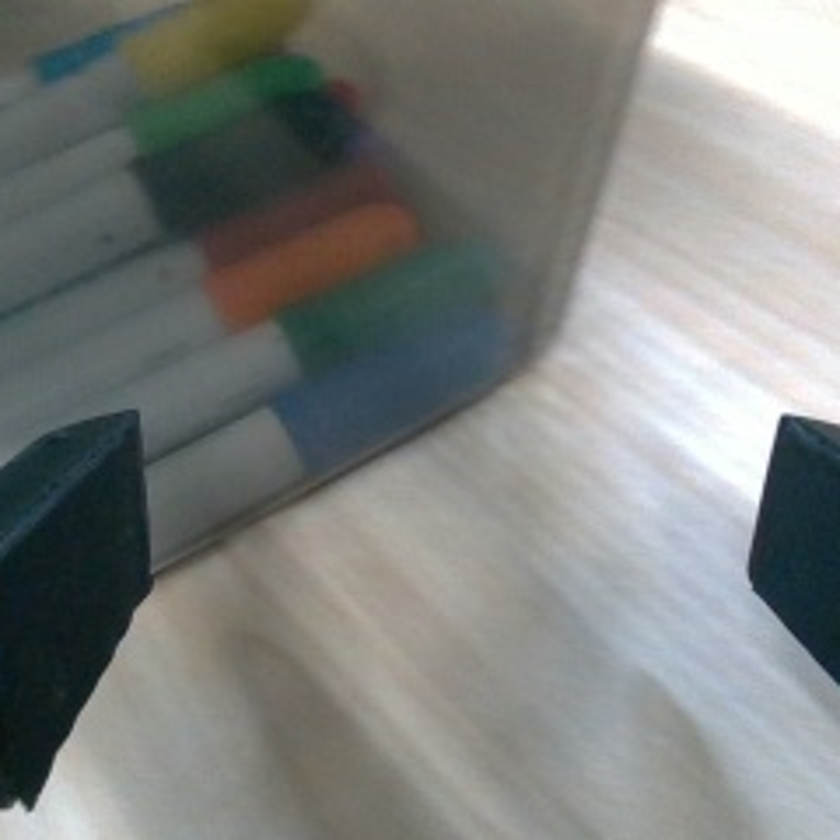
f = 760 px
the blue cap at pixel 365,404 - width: 0.016 m.
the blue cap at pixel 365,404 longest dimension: 0.050 m.
